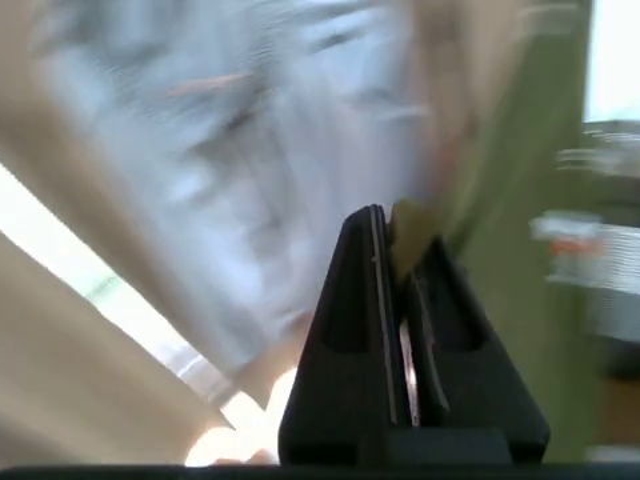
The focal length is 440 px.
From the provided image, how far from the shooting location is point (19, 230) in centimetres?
63.8

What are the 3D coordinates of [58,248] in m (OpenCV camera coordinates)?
(-0.390, 0.013, 0.670)

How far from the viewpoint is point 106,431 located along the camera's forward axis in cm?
88.4

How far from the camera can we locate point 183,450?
3.424 ft

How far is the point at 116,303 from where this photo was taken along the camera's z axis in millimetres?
757

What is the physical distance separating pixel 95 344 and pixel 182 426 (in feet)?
1.035

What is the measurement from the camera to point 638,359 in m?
0.855

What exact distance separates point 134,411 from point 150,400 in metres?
0.044

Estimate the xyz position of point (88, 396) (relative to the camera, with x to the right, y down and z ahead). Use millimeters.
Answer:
(-436, 296, 845)

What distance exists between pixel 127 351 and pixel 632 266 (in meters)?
0.891

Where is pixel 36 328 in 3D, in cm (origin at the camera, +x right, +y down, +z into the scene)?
(-46.9, 14.7, 74.7)

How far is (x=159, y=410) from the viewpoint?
940 mm

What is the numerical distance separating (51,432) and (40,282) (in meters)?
0.307

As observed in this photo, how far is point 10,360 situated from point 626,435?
3.830 feet

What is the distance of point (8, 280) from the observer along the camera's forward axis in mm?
677

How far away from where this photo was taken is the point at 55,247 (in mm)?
666

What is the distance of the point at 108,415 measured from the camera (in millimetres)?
880

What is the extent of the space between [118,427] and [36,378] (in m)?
0.204
